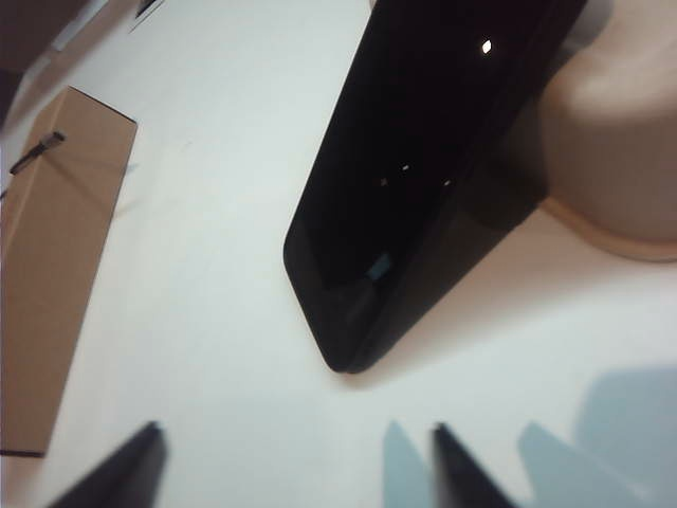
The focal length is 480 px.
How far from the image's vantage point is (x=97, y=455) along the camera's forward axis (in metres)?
0.304

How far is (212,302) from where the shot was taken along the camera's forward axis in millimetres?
283

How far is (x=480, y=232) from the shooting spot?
0.605 ft

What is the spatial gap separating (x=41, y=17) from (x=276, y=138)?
2.305 ft

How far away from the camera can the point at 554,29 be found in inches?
4.66

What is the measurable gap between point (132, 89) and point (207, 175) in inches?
9.60

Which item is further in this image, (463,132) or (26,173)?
(26,173)

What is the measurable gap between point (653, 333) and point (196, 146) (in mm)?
324

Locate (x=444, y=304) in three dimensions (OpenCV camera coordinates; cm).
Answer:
(3.8, 2.0, 18.3)

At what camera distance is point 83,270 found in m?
0.395

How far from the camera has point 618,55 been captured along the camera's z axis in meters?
0.120

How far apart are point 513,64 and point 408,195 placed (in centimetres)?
5.1

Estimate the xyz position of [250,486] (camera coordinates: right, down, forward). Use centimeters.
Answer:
(-4.2, 10.3, 21.4)

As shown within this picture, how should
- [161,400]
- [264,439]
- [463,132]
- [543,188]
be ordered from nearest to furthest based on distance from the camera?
[463,132] → [543,188] → [264,439] → [161,400]

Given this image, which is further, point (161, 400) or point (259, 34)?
point (259, 34)

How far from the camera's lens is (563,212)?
0.544 feet

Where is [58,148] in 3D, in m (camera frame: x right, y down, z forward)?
(-0.237, -0.086, 0.400)

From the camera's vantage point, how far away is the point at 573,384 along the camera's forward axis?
0.477 feet

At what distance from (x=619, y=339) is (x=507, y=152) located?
0.074 m

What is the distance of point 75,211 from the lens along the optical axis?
40.1 cm

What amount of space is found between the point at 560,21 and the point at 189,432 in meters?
0.243

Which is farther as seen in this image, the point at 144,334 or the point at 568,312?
the point at 144,334

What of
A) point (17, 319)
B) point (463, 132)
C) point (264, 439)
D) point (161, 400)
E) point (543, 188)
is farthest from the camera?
point (17, 319)
